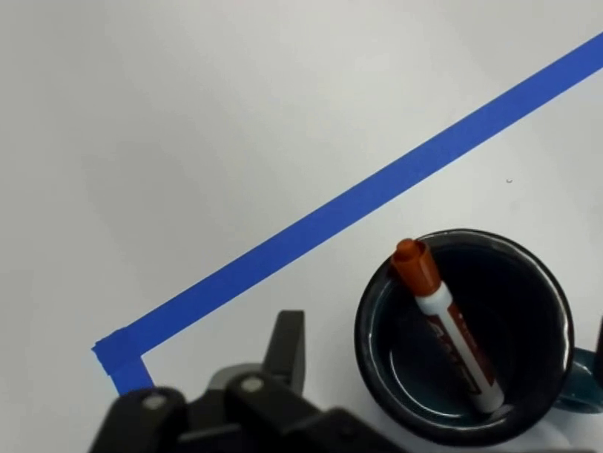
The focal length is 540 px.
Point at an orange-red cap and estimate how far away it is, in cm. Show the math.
Position in the image: (412, 261)
Edges: (401, 241), (433, 292)
Size in the image = √((433 - 401)² + (292 - 241)²) = 60 px
Actual size ≈ 2.9 cm
Depth = focal length × actual size / size in the image = 540 × 2.9 / 60 = 26.1 cm
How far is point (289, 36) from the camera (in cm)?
42.8
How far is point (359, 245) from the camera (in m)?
0.372
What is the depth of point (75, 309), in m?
0.382
